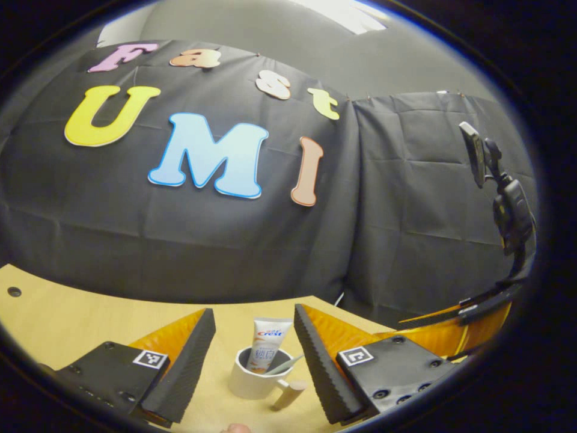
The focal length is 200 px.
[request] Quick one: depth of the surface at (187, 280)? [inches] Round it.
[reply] 23 inches.
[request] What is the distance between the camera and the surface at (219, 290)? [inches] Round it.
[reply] 25 inches.
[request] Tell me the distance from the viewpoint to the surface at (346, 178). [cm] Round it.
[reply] 101 centimeters.
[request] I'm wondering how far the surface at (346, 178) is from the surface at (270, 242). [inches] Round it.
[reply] 23 inches.
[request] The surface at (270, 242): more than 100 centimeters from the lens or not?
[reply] No.
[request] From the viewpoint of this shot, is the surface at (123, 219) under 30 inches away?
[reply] Yes.
